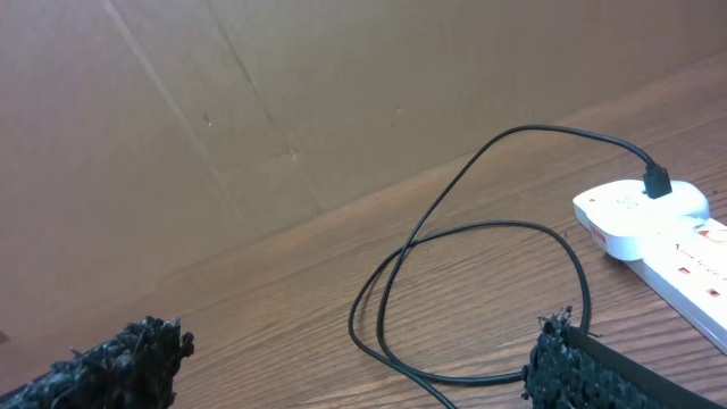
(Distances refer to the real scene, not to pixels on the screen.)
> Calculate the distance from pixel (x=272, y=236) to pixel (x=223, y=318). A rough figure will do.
20 cm
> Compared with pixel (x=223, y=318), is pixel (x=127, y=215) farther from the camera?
yes
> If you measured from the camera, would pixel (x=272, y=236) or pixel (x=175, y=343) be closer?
pixel (x=175, y=343)
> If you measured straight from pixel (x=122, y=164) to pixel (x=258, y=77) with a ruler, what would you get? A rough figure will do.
30 cm
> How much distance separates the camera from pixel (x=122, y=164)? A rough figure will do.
65 cm
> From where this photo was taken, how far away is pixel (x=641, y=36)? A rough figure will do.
53 cm
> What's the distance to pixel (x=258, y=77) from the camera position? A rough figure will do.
58 cm
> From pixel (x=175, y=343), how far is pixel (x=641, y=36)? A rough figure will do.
69 cm
